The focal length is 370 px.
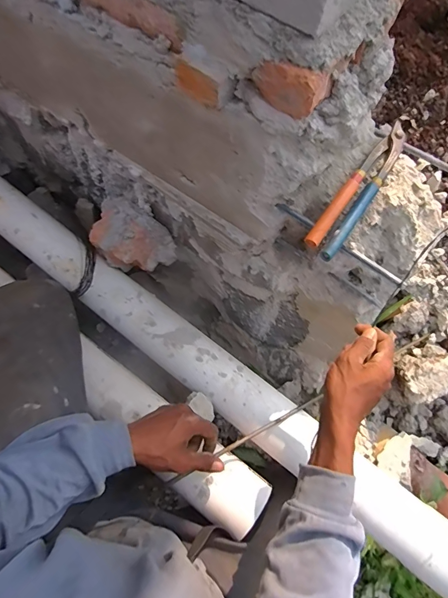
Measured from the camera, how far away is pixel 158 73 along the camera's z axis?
38.4cm

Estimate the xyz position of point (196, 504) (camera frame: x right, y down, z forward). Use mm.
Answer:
(-36, 280, 525)

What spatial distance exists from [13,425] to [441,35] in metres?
1.111

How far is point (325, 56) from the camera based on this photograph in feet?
0.946

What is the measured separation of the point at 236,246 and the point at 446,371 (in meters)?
0.503

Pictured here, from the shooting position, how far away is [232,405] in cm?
58.9

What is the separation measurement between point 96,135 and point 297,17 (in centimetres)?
40.9

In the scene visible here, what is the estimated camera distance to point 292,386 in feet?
2.566

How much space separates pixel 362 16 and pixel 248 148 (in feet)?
0.506

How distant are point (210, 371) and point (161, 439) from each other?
0.514 feet

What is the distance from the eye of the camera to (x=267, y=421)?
1.873 ft

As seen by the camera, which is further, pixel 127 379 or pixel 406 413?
pixel 406 413

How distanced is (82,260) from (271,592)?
0.527 meters

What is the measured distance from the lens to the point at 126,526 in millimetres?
473

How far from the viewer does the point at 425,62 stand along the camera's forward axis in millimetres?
713

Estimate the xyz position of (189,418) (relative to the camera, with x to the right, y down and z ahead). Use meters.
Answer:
(-0.043, 0.152, 0.485)

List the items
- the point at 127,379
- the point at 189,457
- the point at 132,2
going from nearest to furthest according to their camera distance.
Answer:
the point at 132,2
the point at 189,457
the point at 127,379

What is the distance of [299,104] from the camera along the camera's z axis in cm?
31.4

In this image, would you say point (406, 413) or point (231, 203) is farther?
point (406, 413)

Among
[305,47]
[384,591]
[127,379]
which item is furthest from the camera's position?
[384,591]

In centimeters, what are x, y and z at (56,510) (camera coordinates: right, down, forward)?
(-18.1, 22.9, 42.6)

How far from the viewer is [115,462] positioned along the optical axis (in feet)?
1.448

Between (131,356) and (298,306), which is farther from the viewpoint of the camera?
(131,356)
